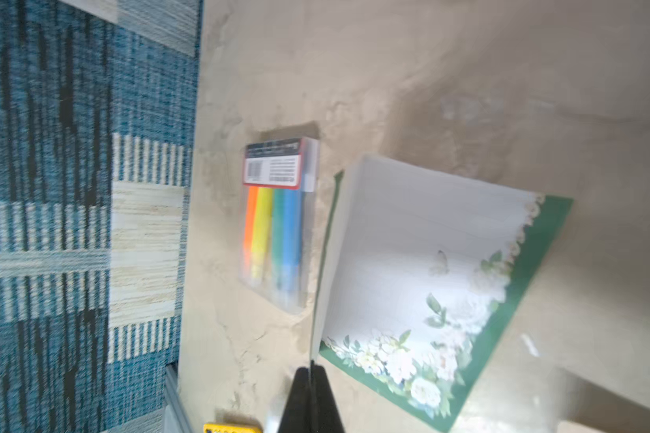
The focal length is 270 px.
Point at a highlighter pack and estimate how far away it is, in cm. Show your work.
Pixel: (278, 163)
Endpoints: (269, 299), (282, 140)
Apparent span = √((282 - 269)² + (299 - 140)²) = 160 px
Physical span ≈ 14.0 cm
Depth = focal length × physical span / apparent span = 270 × 14.0 / 160 = 23.6 cm
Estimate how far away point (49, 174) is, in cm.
37.9
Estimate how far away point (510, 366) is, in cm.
12.5
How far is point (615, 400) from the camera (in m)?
0.101
